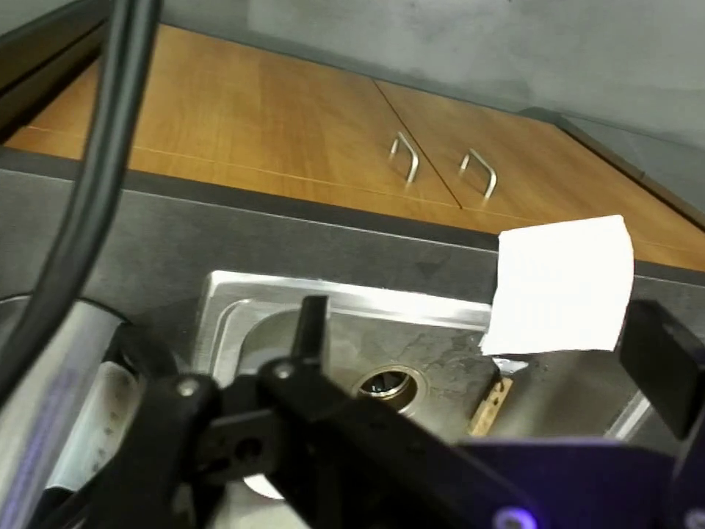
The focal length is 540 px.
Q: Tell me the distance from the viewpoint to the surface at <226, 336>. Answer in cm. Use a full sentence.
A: The surface at <226, 336> appears at a camera distance of 50.0 cm.
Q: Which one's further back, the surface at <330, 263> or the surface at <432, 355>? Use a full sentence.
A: Checking the surface at <330, 263> against the surface at <432, 355>, the farther from the camera turns out to be the surface at <432, 355>.
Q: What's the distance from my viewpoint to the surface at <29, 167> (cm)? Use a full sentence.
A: The distance between the lens and the surface at <29, 167> is 40.0 cm.
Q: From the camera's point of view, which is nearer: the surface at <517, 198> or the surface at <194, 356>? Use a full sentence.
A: In the comparison between the surface at <517, 198> and the surface at <194, 356>, the closer to the camera is the surface at <194, 356>.
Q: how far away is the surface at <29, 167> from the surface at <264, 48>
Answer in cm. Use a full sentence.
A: The straight-line distance between the surface at <264, 48> and the surface at <29, 167> is 86.0 cm.
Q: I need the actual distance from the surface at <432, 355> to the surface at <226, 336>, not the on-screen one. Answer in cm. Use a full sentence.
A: distance from the surface at <432, 355> to the surface at <226, 336> is roughly 30.9 cm
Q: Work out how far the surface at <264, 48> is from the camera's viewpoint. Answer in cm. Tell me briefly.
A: The surface at <264, 48> is at a depth of 116.4 cm.
